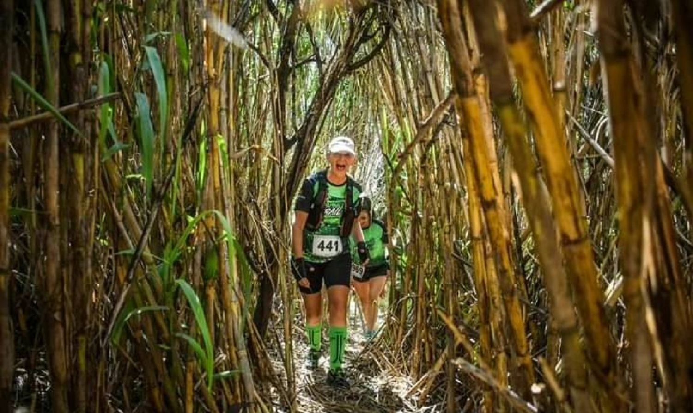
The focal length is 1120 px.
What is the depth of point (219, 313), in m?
4.92
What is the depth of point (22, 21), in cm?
438.2
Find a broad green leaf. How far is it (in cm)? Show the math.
Location: (201, 325)
Opposite edges: (184, 280), (210, 387)
Size in pixels = √((210 − 184)² + (387 − 280)²) = 110 px
Physical size ≈ 44.7 cm
Distance = focal length × physical size ÷ size in pixels = 1120 × 44.7 ÷ 110 = 455.1 cm
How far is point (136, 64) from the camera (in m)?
4.86
